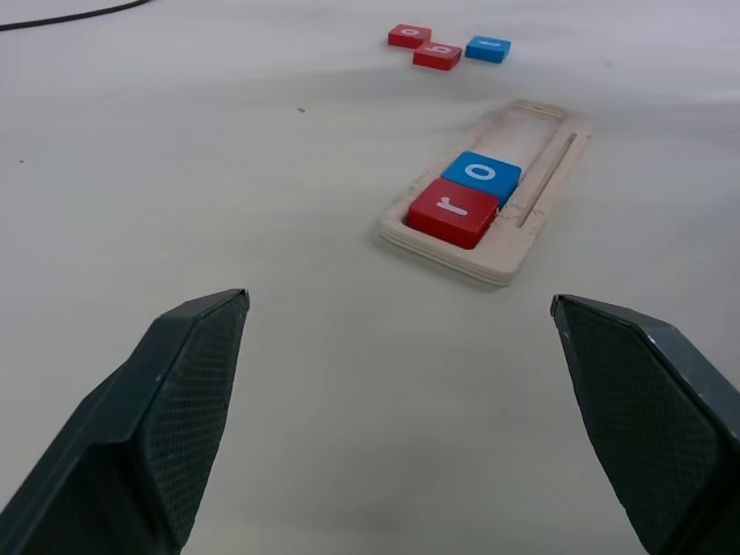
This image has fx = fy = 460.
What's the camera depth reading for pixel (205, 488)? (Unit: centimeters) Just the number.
7.6
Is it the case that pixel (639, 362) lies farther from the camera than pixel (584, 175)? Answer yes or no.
No.
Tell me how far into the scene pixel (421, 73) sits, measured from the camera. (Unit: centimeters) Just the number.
31.0
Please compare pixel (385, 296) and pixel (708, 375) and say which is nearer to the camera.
pixel (708, 375)
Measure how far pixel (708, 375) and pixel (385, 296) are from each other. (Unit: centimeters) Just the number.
10.2
